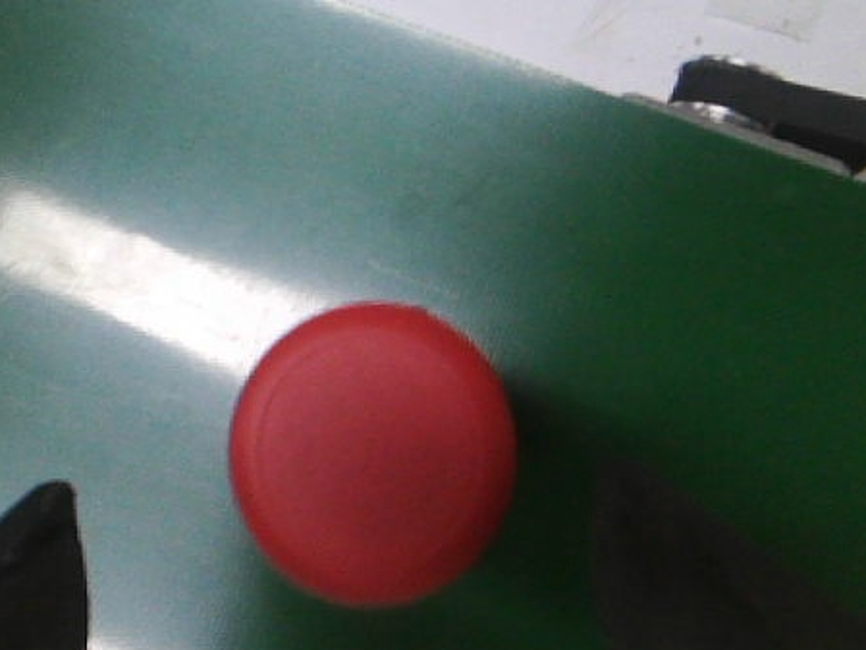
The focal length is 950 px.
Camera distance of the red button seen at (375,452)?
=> 6 in
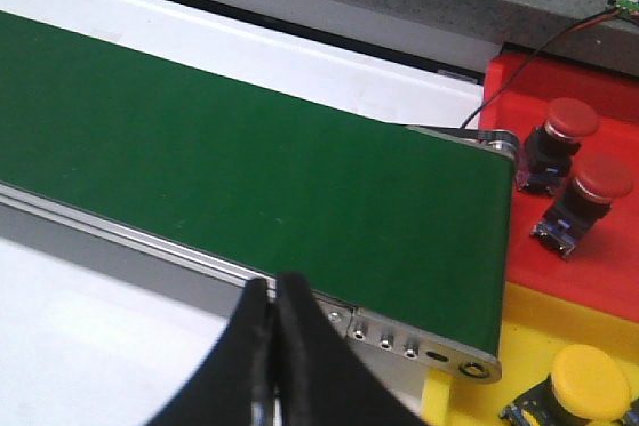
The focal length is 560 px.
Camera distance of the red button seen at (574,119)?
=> 16 in
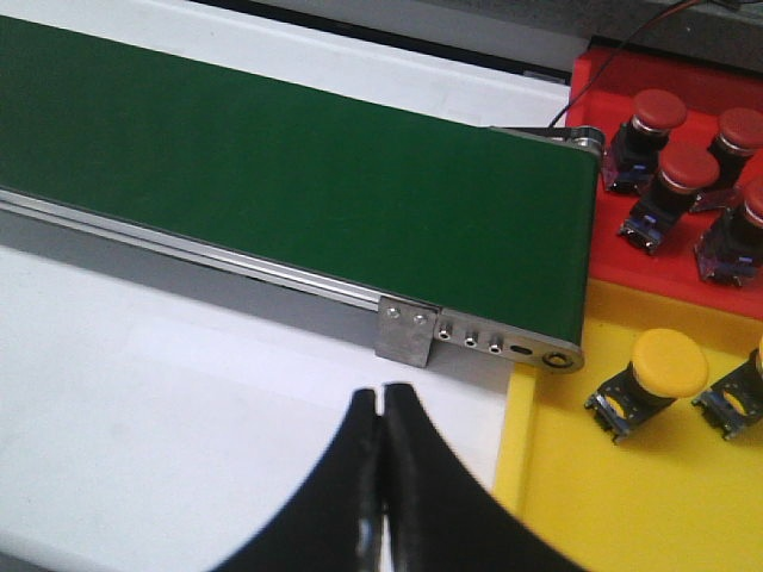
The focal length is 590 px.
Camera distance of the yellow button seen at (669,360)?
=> 12 in
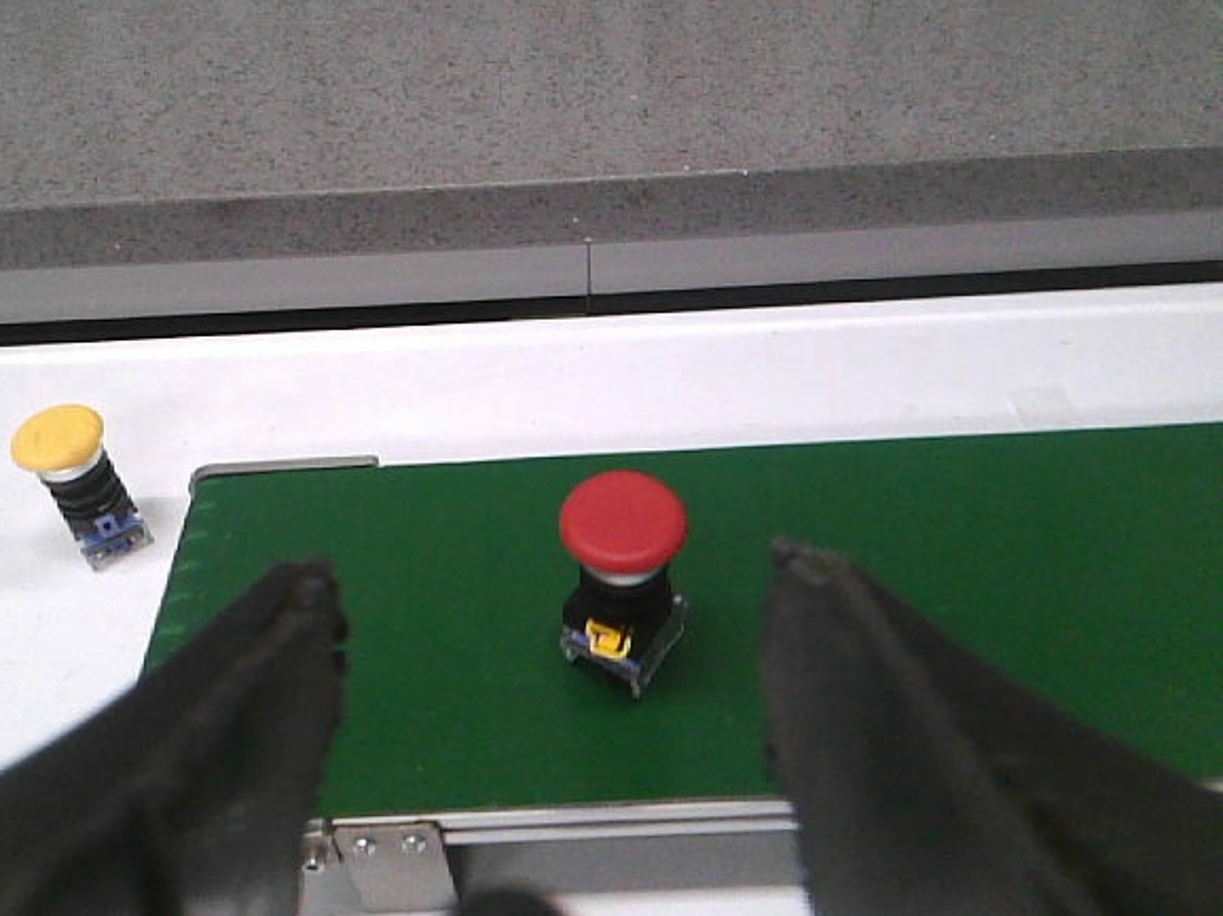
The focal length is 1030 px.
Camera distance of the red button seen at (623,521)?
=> 13 in
